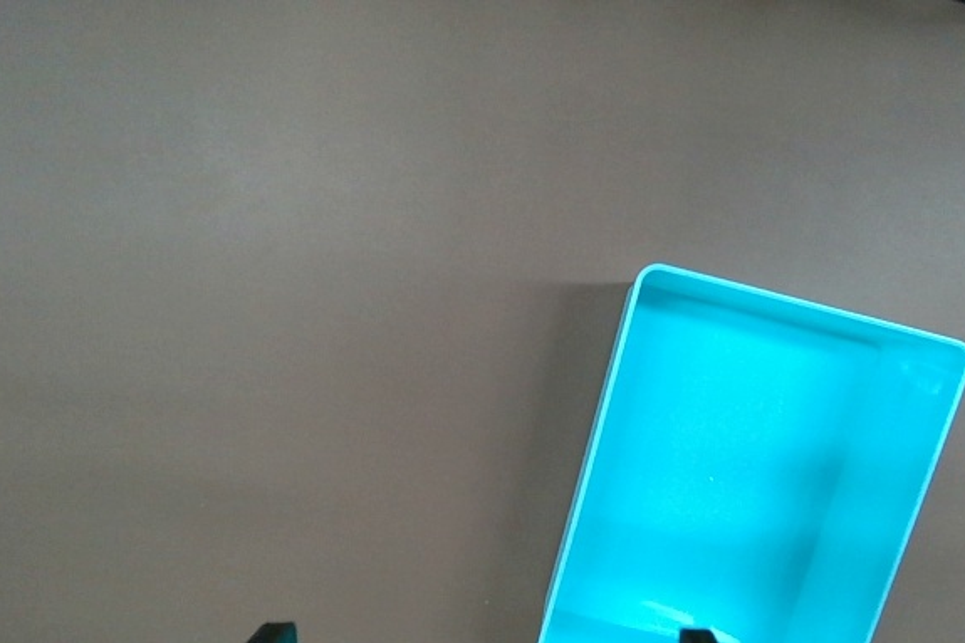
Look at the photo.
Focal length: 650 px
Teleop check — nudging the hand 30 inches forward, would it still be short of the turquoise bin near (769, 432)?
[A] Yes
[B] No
[B]
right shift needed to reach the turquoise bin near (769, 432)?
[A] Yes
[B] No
[A]
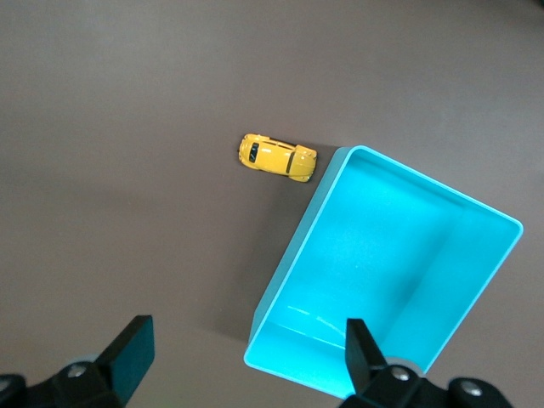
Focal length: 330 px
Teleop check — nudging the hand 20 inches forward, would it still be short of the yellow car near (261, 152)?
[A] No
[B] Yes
[A]
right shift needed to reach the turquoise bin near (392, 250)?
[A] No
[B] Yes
[B]
